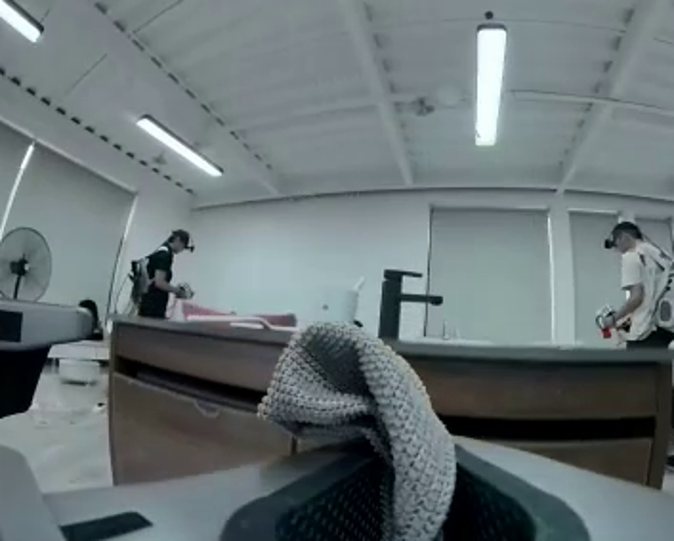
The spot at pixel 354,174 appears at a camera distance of 382.2 centimeters.
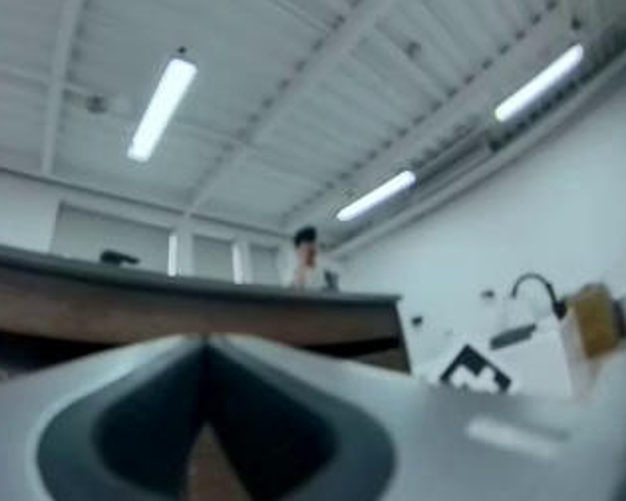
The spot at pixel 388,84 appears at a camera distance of 274.5 centimeters.
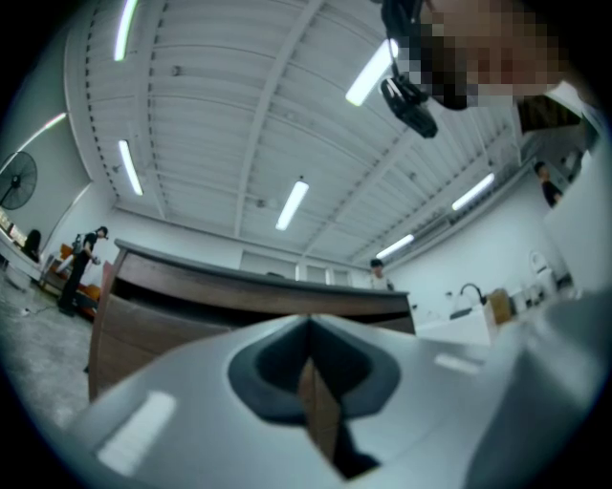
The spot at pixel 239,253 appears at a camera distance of 333.4 centimeters.
